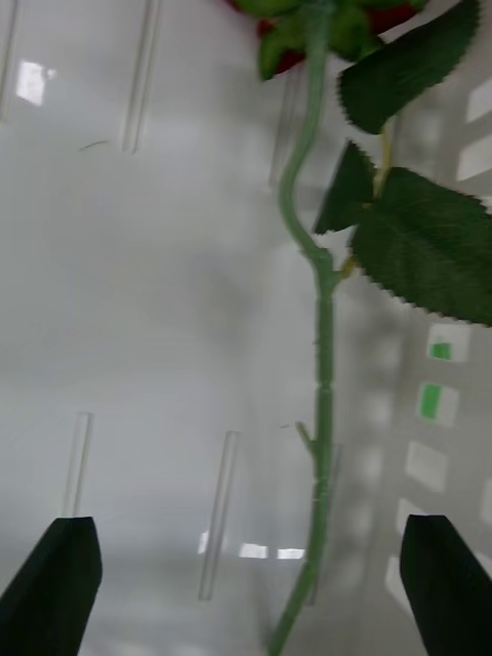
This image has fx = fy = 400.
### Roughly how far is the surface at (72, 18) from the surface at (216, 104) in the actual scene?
6.2 centimetres

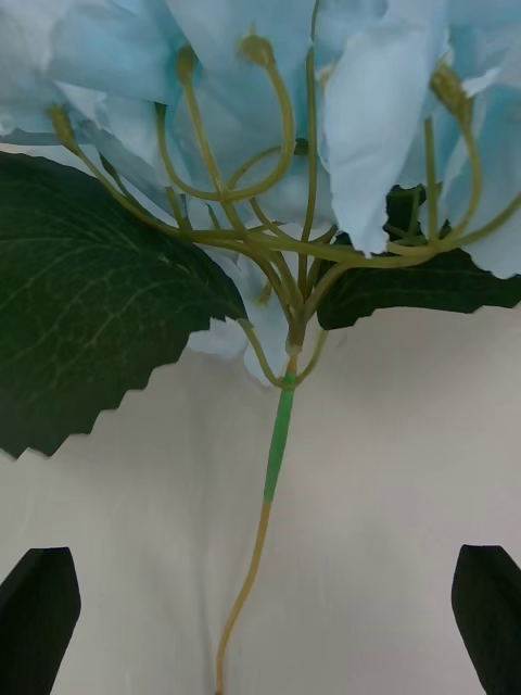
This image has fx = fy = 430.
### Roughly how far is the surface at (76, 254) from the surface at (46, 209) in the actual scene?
1.4 centimetres

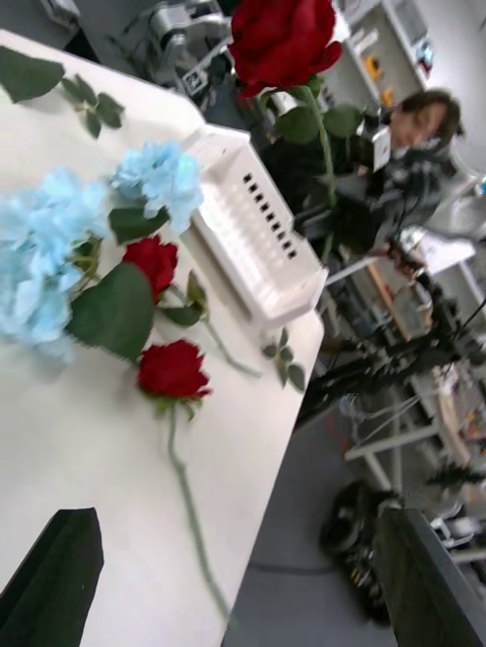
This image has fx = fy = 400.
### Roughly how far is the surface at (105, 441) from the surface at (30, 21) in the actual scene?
247.1 centimetres

